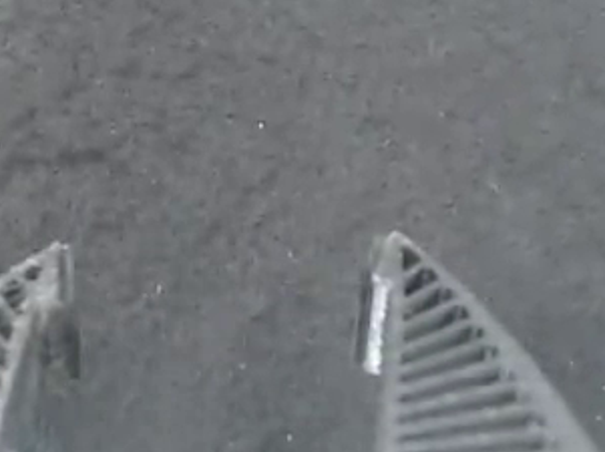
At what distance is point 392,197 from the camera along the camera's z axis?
19.8 cm

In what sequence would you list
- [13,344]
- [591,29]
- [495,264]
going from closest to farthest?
[13,344] → [495,264] → [591,29]

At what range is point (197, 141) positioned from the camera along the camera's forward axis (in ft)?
0.64

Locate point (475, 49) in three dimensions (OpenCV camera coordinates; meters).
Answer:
(0.039, -0.041, 0.216)

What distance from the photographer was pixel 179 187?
0.626 feet

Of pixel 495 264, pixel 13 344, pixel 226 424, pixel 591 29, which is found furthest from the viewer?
pixel 591 29

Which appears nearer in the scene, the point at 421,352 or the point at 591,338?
the point at 421,352

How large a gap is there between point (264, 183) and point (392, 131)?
0.103ft

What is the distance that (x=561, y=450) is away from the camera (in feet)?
0.32

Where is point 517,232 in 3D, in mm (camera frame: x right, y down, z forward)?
(44, 1, 200)

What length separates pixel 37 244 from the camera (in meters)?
0.18

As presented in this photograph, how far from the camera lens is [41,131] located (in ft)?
0.62

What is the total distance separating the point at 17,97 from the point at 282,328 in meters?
0.08

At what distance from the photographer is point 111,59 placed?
0.654 feet

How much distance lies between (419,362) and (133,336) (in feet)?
0.27

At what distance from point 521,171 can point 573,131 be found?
0.054 feet

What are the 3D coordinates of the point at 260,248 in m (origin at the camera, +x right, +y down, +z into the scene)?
(-0.009, 0.005, 0.189)

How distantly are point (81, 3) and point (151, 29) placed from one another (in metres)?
0.02

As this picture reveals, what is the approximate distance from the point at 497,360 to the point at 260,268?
0.08m

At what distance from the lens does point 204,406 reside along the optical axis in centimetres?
17.5

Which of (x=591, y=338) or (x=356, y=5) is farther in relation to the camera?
(x=356, y=5)

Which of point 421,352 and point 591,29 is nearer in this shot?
point 421,352

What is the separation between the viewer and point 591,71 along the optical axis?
21.8 cm
